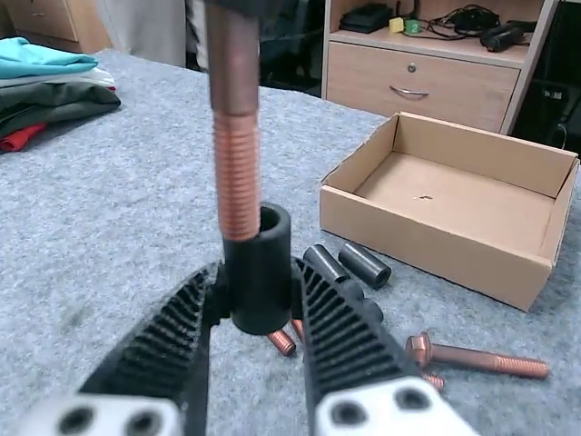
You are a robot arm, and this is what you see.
**Question:** What's the camera depth reading for the point at 507,320? Tell me briefly.
**Answer:** Looks like 0.249 m.

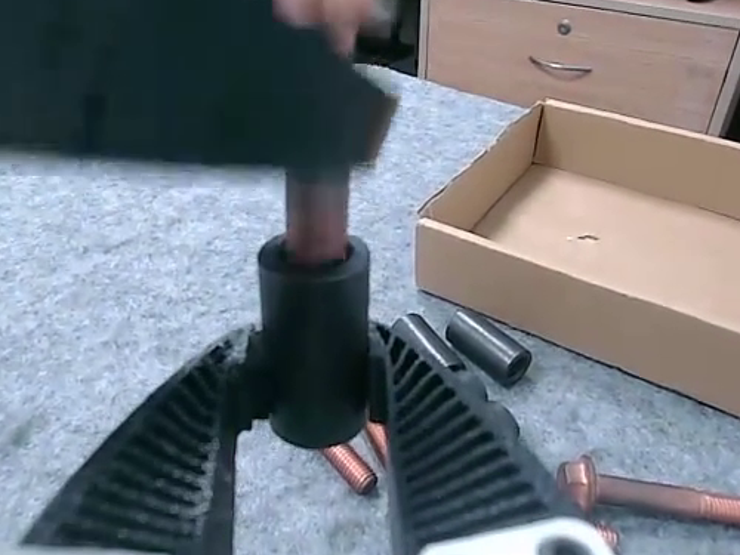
**Question:** What's the camera depth reading for the point at 579,434? Tell me briefly.
**Answer:** Looks like 0.258 m.

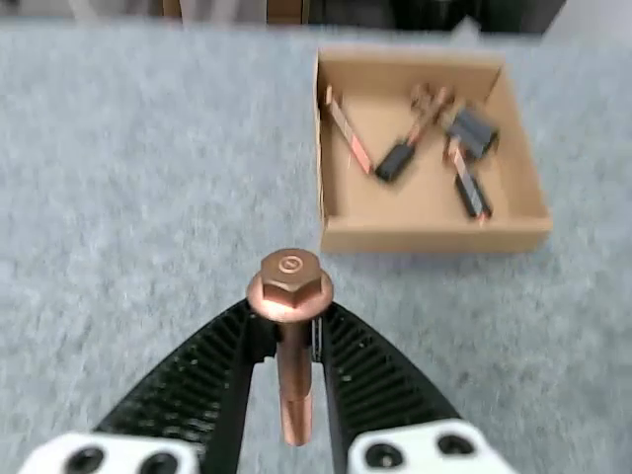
**Question:** What's the camera depth reading for the point at 192,91? Tell me briefly.
**Answer:** Looks like 0.405 m.

